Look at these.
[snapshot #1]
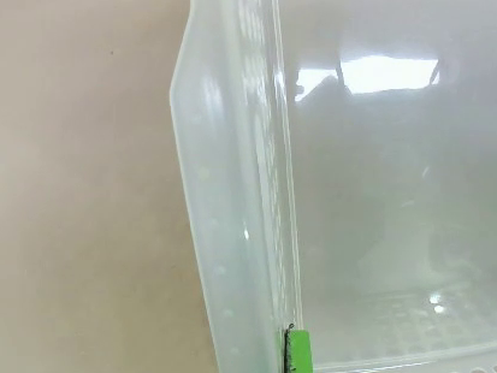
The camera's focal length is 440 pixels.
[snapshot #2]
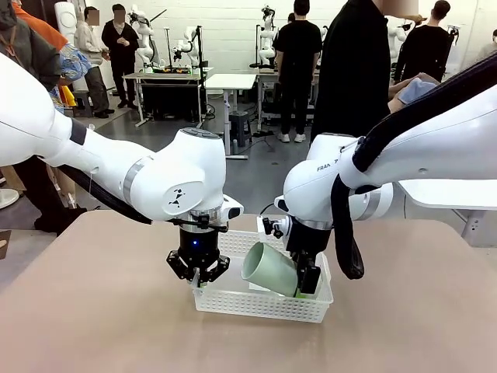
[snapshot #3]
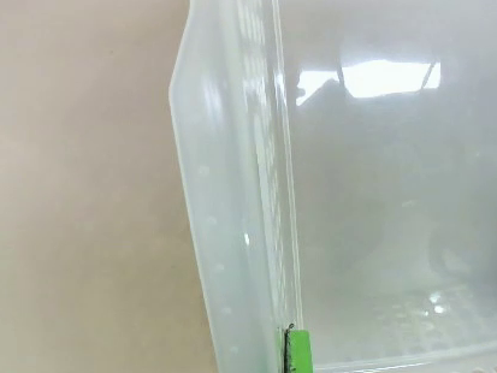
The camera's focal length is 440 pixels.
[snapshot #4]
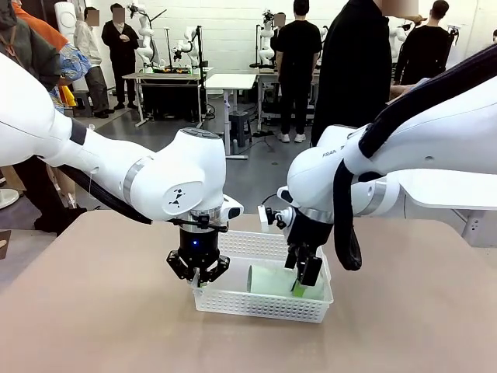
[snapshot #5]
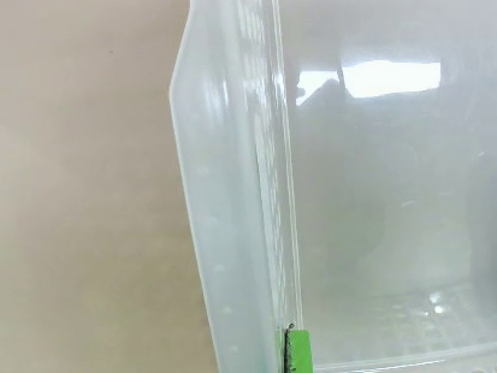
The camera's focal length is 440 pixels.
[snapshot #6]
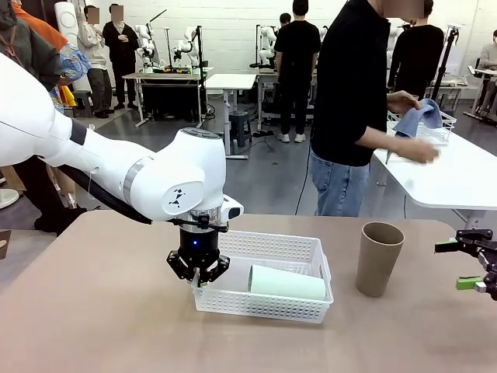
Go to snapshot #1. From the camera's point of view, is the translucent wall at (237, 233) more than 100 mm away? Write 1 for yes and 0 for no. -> 0
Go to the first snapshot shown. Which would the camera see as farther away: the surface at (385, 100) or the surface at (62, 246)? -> surface at (62, 246)
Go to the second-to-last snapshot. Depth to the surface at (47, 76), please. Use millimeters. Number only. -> 171
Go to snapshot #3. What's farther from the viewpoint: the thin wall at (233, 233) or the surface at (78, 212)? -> surface at (78, 212)
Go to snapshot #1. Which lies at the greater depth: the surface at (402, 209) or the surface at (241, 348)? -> surface at (402, 209)
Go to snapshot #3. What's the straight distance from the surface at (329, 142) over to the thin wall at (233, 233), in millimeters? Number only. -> 84
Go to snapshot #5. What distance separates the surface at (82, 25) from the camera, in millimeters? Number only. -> 163
